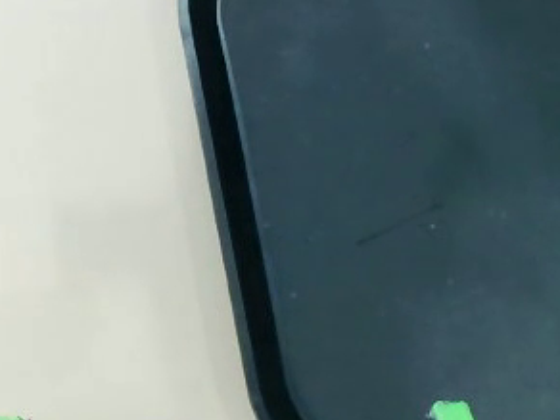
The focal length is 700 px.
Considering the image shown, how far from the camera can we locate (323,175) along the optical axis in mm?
274

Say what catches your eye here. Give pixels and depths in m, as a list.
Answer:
- black tray (204, 110): 0.269 m

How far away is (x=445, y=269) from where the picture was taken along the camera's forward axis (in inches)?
10.44

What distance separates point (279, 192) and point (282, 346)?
60 mm

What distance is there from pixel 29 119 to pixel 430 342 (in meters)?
0.192

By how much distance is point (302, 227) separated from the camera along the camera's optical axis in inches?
10.67

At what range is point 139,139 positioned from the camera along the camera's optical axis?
0.284 metres

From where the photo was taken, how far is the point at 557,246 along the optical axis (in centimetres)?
26.4

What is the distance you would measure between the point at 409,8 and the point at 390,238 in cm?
9.8

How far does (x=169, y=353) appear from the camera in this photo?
26.9cm

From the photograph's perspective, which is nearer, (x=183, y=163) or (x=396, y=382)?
(x=396, y=382)

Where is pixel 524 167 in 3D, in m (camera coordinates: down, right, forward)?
(-0.017, 0.099, 0.270)

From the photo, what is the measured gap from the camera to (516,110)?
0.273 metres

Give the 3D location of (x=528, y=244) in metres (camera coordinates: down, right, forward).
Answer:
(0.013, 0.099, 0.265)

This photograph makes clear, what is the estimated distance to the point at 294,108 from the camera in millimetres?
279

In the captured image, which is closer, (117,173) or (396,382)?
(396,382)

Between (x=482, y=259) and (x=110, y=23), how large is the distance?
186 millimetres

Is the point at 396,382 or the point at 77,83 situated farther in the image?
the point at 77,83
